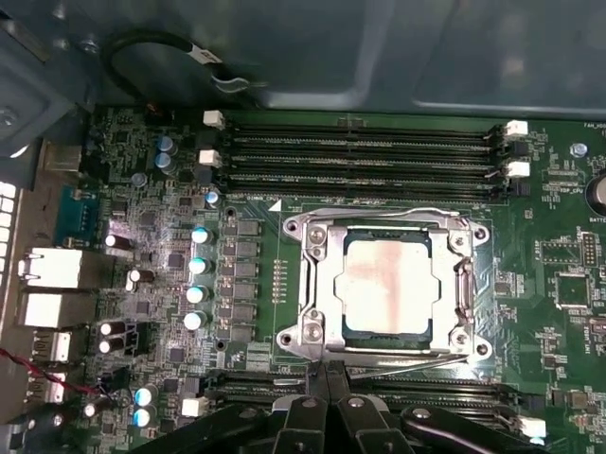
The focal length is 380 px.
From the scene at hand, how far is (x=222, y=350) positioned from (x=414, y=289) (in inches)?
3.81

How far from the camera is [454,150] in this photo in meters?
0.191

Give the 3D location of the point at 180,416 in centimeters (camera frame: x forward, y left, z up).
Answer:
(17.3, 5.6, -8.6)

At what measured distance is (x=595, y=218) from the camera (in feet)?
0.615

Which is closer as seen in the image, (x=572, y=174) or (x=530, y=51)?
(x=530, y=51)

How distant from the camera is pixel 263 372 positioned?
0.180 m

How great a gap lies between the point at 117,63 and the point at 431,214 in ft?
0.524

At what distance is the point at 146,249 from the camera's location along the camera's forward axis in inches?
7.52

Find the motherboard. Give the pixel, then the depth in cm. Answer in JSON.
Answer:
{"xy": [143, 189], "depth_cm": 19.6}

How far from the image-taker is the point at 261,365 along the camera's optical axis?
7.13 inches

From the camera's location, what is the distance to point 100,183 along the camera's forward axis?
0.632 ft

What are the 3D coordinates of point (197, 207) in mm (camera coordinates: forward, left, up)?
(191, 53, 12)

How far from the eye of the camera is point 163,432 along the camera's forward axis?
0.177 metres

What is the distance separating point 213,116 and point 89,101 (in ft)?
0.174

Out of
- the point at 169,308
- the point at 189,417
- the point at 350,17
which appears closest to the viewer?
the point at 350,17

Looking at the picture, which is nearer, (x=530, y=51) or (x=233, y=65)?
(x=530, y=51)

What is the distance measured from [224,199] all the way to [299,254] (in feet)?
0.158

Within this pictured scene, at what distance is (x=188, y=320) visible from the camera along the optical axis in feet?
0.580
